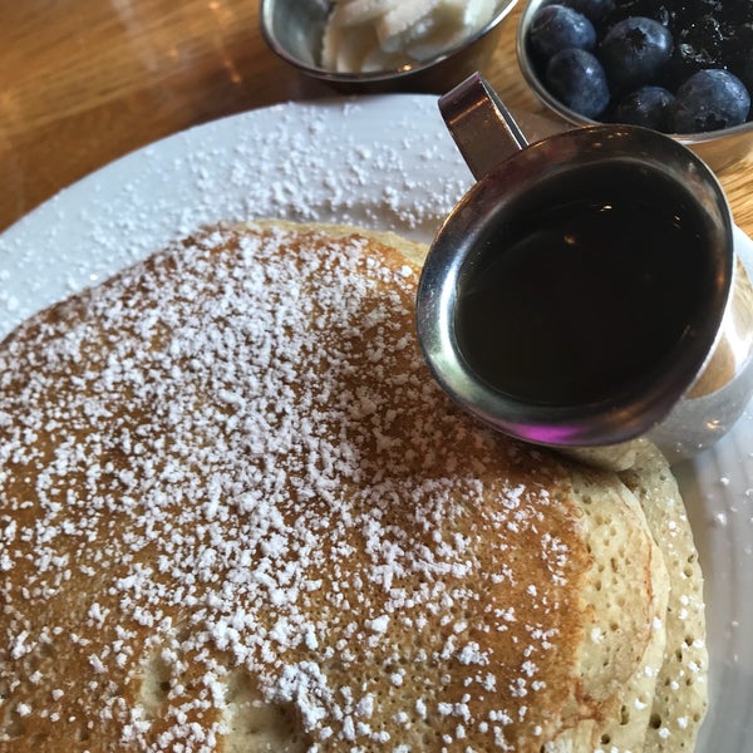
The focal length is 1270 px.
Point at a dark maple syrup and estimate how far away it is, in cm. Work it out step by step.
Position in the image: (582, 286)
Opposite edges: (475, 372), (690, 198)
Size in pixels = √((690 - 475)² + (372 - 198)²) = 277 px
True size ≈ 4.8 cm
Distance = focal length × true size / size in pixels = 1270 × 4.8 / 277 = 22.0 cm
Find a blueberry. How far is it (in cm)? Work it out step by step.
Position in the image: (709, 102)
Opposite edges: (672, 116), (747, 89)
Size in pixels = √((747 - 672)² + (116 - 89)²) = 80 px
True size ≈ 1.6 cm
Distance = focal length × true size / size in pixels = 1270 × 1.6 / 80 = 25.4 cm
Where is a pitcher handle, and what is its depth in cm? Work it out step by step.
Position in the image: (481, 124)
Opposite edges: (459, 83), (500, 163)
Size in pixels = √((500 - 459)² + (163 - 83)²) = 90 px
True size ≈ 1.7 cm
Distance = focal length × true size / size in pixels = 1270 × 1.7 / 90 = 24.0 cm
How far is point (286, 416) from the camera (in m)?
0.240
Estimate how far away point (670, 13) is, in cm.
27.1
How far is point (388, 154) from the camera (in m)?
0.292
